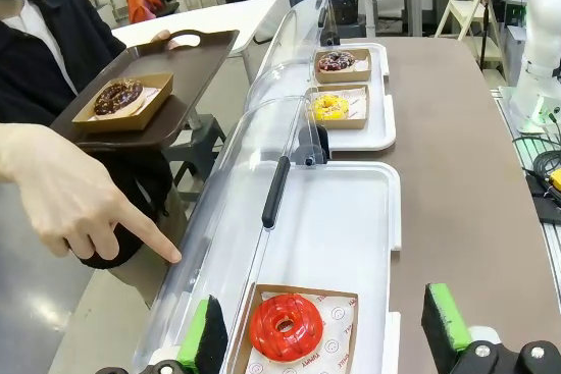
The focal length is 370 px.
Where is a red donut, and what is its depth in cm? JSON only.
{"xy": [286, 330], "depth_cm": 45.3}
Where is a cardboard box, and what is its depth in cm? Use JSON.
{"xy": [343, 75], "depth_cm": 85.3}
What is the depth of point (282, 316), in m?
0.453
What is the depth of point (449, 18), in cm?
210.4
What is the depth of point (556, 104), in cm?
82.5
